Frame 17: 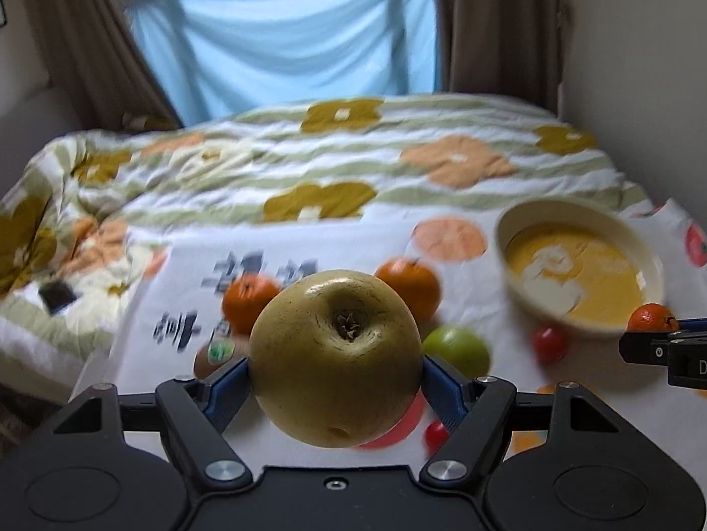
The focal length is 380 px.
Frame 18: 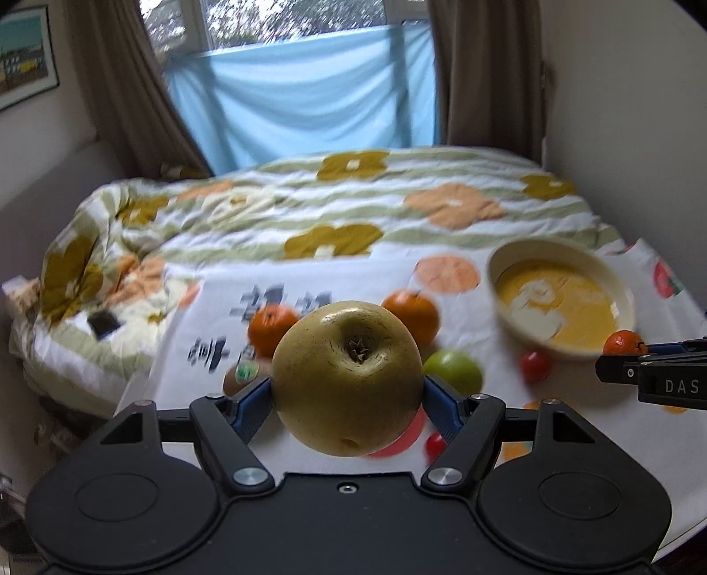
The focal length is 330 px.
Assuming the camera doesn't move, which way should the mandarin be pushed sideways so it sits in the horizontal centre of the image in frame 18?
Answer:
left
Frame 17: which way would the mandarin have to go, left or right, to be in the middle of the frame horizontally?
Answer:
left
